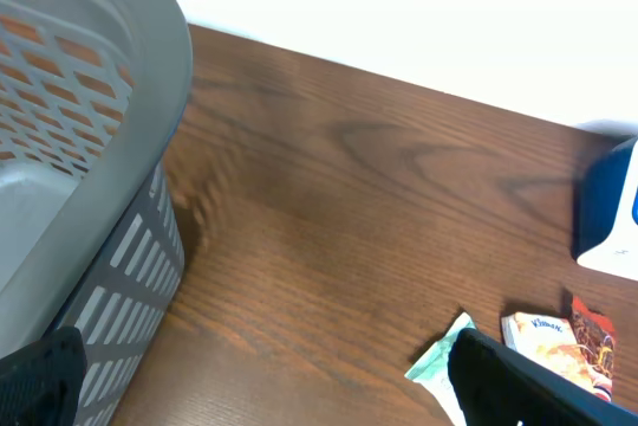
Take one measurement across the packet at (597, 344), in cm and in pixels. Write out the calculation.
Real span ≈ 7.4 cm
Edge pixels: (588, 309), (611, 393)
Span in pixels = sqrt((611 - 588)^2 + (393 - 309)^2) = 87 px
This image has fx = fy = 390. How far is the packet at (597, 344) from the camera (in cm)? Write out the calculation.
Depth = focal length * real span / span in pixels = 390 * 7.4 / 87 = 33.2 cm
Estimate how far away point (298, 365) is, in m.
0.354
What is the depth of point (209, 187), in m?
0.415
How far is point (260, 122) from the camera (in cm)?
44.3
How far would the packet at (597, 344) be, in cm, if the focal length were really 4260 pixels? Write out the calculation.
Depth = focal length * real span / span in pixels = 4260 * 7.4 / 87 = 362.3 cm
